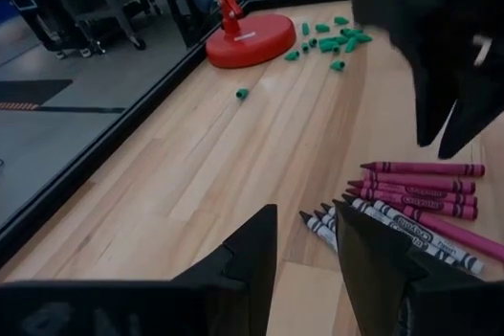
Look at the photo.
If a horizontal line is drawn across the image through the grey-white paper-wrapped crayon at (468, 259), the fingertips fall above it.
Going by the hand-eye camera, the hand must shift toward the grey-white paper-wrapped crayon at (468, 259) down.
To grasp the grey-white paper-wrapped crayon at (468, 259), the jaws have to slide right.
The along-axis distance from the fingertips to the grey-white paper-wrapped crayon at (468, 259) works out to 61 mm.
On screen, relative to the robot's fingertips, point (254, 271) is lower.
